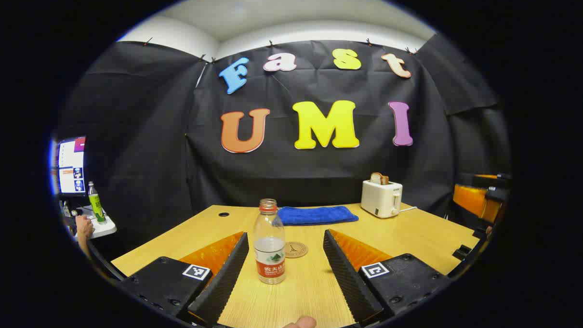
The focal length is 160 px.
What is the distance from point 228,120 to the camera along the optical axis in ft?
2.673

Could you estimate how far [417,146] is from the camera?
688 millimetres

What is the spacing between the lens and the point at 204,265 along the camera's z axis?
7.1 cm

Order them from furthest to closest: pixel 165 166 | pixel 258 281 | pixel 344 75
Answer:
pixel 344 75 → pixel 165 166 → pixel 258 281

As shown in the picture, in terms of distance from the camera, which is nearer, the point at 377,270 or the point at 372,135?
the point at 377,270

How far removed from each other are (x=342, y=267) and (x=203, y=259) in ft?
0.331

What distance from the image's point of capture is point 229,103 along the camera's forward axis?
83.0 centimetres

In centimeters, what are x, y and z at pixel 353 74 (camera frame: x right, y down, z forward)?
(39.2, -64.3, 75.7)

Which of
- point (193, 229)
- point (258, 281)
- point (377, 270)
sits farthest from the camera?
point (193, 229)

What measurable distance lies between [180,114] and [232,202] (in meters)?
0.728

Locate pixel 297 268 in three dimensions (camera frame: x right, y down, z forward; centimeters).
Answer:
(1.4, 27.1, 27.8)

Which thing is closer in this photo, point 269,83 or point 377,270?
point 377,270

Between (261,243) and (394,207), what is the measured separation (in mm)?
573

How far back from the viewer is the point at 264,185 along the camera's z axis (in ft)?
2.521

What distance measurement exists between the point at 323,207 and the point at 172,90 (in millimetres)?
1215

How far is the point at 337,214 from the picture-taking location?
58.4cm

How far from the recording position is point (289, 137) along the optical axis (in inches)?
30.37

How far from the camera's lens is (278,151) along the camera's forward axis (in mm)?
769

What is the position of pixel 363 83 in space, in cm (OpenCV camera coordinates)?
(44.3, -57.1, 75.9)

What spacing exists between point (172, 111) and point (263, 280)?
1.059m

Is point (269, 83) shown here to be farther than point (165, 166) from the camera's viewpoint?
Yes

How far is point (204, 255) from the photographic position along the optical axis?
83 mm

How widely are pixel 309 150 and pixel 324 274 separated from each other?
0.618 meters
